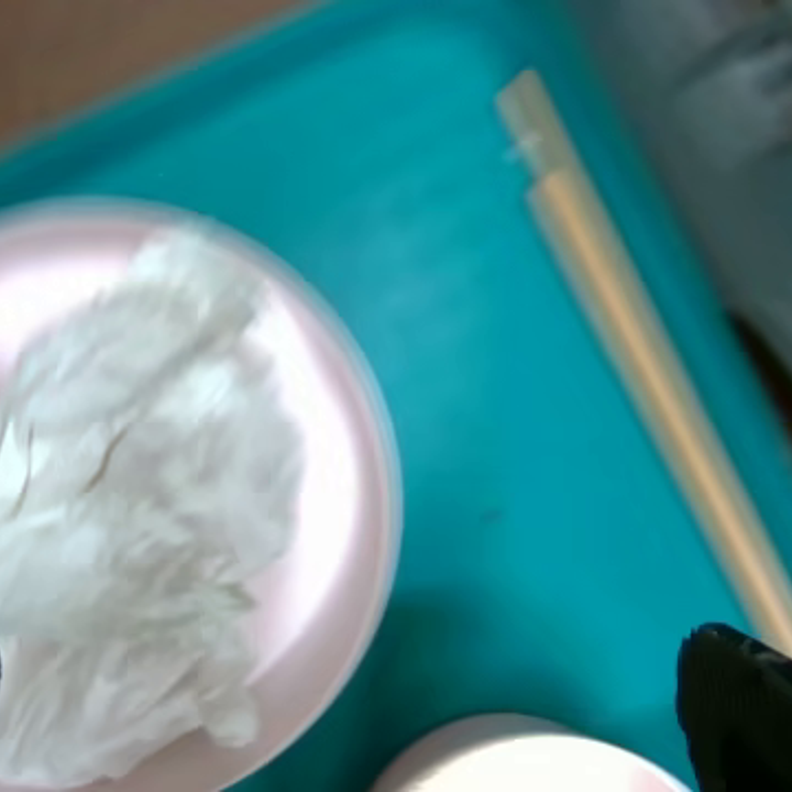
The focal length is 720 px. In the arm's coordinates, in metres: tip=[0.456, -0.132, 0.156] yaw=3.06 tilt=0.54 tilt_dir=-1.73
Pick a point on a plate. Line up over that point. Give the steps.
Plate: at (14, 271)
Where the gripper would land: (315, 536)
Offset right in the image ≈ -0.103 m
Offset up in the image ≈ 0.087 m
Image right, in the arm's axes = (cos(yaw), sin(yaw)) = (cos(3.06), sin(3.06)) = (-0.997, 0.082)
Image up, in the arm's axes = (-sin(yaw), cos(yaw)) = (-0.082, -0.997)
Move = offset right × image right + offset up × image up = -0.103 × (-0.997, 0.082) + 0.087 × (-0.082, -0.997) = (0.096, -0.095) m
Goal = tip + move = (0.456, -0.132) + (0.096, -0.095) = (0.552, -0.227) m
Distance to move = √(0.096² + (-0.095)²) = 0.135 m
Already lined up (within 0.02 m)? 0.135 ≥ 0.02, so no
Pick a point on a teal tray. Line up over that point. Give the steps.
Teal tray: at (326, 139)
Where the gripper would land: (315, 536)
Offset right in the image ≈ 0.002 m
Offset up in the image ≈ 0.140 m
Image right, in the arm's axes = (cos(yaw), sin(yaw)) = (cos(3.06), sin(3.06)) = (-0.997, 0.082)
Image up, in the arm's axes = (-sin(yaw), cos(yaw)) = (-0.082, -0.997)
Move = offset right × image right + offset up × image up = 0.002 × (-0.997, 0.082) + 0.140 × (-0.082, -0.997) = (-0.013, -0.139) m
Goal = tip + move = (0.456, -0.132) + (-0.013, -0.139) = (0.443, -0.271) m
Distance to move = √((-0.013)² + (-0.139)²) = 0.140 m
Already lined up (within 0.02 m)? 0.140 ≥ 0.02, so no
